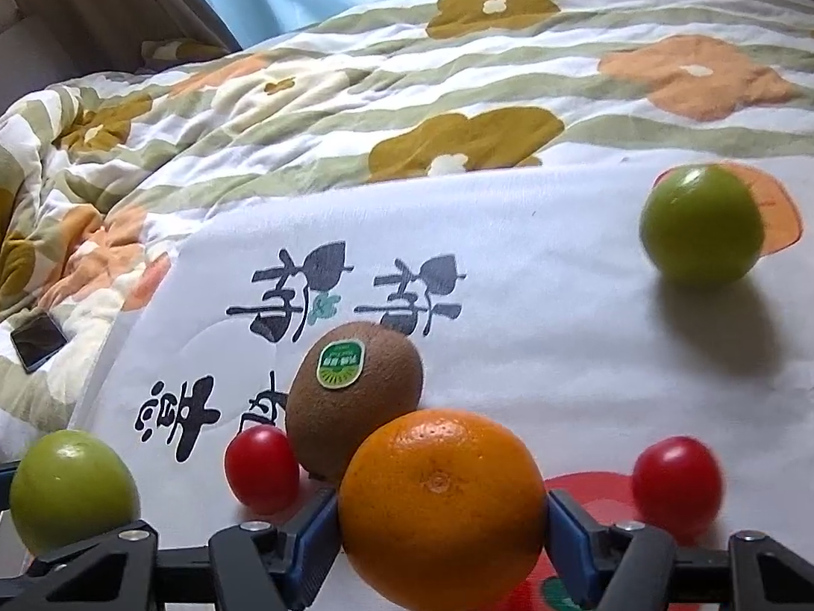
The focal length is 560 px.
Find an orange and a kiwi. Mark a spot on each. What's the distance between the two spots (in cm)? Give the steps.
Orange: pixel (442, 511), depth ≈ 11.5 cm
Kiwi: pixel (357, 395), depth ≈ 19.7 cm
Difference across the image ≈ 3.6 cm
Depth difference = 19.7 − 11.5 = 8.2 cm
Straight-line distance = √(difference across the image² + depth difference²) = √(3.6² + 8.2²) = 9.0 cm
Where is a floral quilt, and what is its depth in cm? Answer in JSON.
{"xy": [357, 81], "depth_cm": 88.0}
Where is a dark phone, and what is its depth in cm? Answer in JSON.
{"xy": [39, 343], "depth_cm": 66.3}
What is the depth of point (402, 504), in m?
0.116
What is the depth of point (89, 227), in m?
0.817
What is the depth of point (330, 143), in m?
0.769
